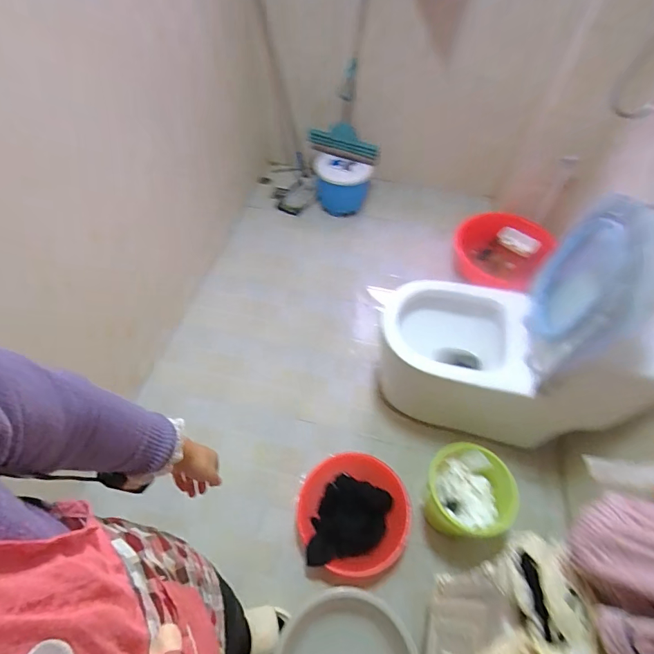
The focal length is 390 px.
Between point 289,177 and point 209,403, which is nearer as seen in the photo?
point 209,403

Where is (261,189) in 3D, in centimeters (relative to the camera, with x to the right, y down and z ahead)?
(-38.5, -81.3, 231.5)

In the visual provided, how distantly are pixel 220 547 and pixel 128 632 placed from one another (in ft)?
3.838

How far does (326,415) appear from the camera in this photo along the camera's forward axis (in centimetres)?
152.3

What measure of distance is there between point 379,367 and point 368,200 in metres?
1.066

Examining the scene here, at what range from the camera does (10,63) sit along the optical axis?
95.4 centimetres

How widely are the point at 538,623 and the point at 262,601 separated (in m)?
0.931

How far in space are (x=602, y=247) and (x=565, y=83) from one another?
1040mm

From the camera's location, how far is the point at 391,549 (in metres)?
1.154

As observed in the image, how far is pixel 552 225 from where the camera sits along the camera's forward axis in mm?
2054

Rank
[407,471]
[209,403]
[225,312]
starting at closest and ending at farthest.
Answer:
[407,471] < [209,403] < [225,312]

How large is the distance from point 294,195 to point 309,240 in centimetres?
33.4

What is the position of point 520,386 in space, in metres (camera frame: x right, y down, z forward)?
(0.535, 0.165, 1.083)

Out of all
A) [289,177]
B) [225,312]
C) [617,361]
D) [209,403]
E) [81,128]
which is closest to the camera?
[617,361]

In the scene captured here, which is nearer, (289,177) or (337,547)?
(337,547)

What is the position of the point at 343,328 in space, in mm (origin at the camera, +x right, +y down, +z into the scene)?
(77, 8, 1792)

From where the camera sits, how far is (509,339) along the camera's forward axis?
4.298ft

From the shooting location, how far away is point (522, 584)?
524mm

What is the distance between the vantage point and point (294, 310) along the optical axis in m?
1.834

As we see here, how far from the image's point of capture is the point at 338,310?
1854mm

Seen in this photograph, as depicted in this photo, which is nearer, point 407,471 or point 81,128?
point 81,128

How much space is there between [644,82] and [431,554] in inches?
62.54

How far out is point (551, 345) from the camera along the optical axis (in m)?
1.015
